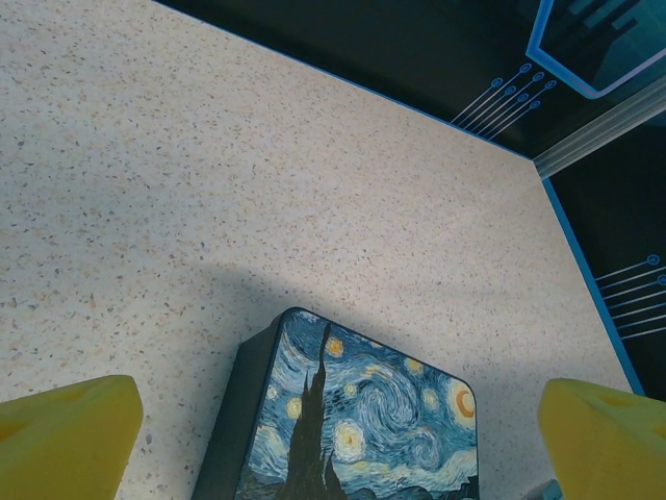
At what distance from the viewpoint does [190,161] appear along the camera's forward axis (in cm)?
34.7

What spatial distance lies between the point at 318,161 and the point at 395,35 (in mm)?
221

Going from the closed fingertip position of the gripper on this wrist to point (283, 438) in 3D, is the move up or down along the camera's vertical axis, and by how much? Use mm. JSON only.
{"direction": "down", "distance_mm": 67}

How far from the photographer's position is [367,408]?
0.254 metres

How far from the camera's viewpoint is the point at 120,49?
0.356m

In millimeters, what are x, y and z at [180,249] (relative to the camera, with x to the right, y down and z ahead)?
(-116, 0, 309)

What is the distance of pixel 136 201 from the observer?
0.305 meters

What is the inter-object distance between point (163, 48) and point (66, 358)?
0.296 m

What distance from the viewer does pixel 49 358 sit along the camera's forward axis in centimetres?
23.4

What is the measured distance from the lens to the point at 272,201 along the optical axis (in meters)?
0.380

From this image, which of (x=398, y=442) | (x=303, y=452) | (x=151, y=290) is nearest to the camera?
(x=303, y=452)

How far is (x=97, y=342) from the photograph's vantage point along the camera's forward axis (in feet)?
0.826

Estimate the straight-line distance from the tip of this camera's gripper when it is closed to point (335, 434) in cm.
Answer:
15.9

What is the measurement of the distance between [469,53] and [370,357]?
486 mm

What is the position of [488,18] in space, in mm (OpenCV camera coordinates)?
(202, -299, 519)

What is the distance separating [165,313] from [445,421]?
0.694ft

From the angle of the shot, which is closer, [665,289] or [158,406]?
[158,406]

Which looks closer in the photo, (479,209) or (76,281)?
(76,281)

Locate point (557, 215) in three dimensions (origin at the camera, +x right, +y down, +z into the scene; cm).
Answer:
(43.5, -6.7, 78.0)

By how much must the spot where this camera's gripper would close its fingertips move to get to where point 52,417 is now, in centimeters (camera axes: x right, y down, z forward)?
(-5.0, -0.5, -2.3)

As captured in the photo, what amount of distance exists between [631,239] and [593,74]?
11.55 inches

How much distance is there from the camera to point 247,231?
35.0 centimetres

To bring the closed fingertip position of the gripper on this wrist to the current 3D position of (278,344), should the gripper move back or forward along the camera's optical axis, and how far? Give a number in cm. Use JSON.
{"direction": "forward", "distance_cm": 14.4}

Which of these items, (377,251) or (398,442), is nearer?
(398,442)

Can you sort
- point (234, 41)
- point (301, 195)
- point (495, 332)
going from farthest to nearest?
point (495, 332) → point (234, 41) → point (301, 195)

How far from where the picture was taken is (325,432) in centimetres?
23.1

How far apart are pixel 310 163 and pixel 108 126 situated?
0.192m
